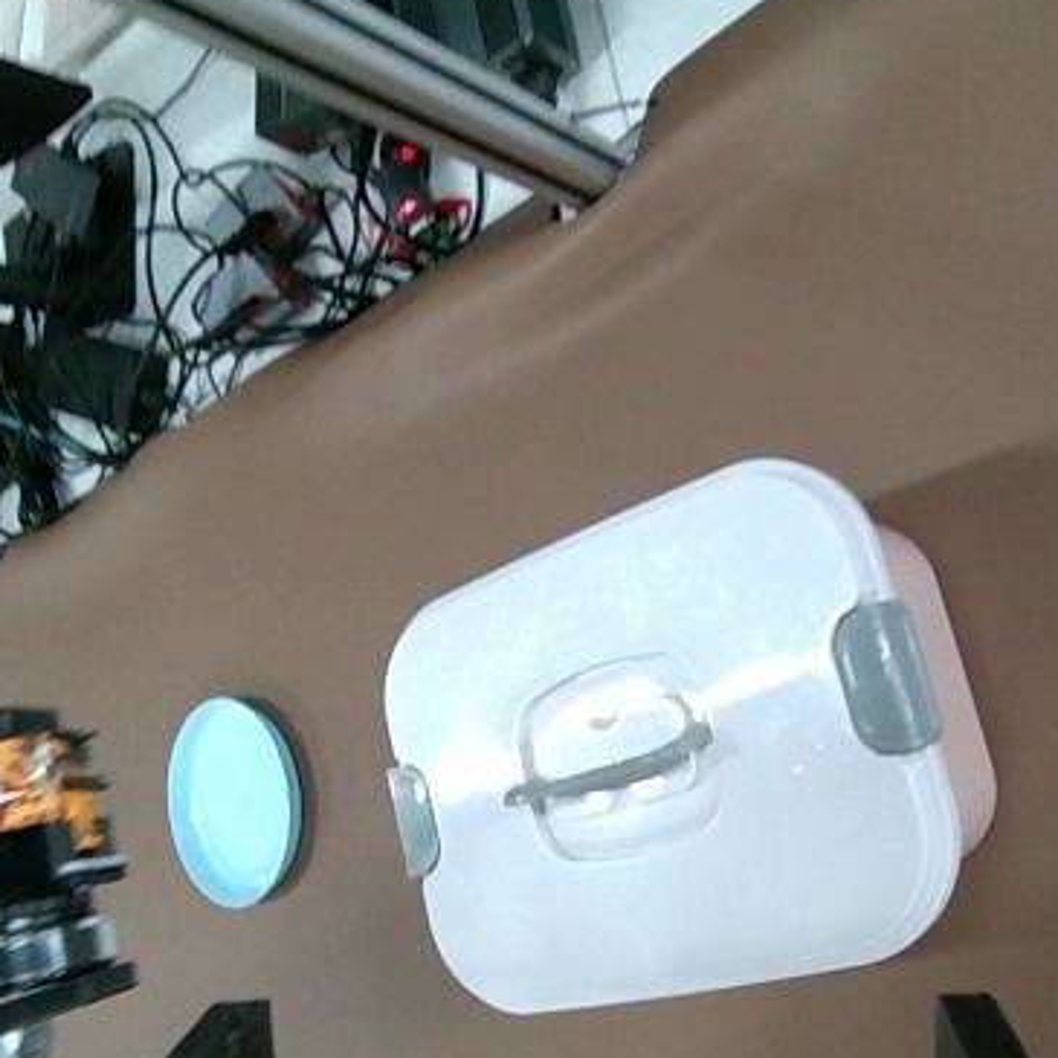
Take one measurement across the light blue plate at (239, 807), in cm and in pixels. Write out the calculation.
True span ≈ 18.5 cm
Edges: (234, 700), (234, 905)
Span in pixels = 905 - 700 = 205 px
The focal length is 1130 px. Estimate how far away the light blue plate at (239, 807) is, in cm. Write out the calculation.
Depth = focal length · true span / span in pixels = 1130 · 18.5 / 205 = 102.0 cm
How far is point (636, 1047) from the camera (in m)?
0.76
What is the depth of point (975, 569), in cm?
62.2
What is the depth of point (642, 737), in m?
0.56
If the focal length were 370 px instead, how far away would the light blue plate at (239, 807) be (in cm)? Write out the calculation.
Depth = focal length · true span / span in pixels = 370 · 18.5 / 205 = 33.4 cm
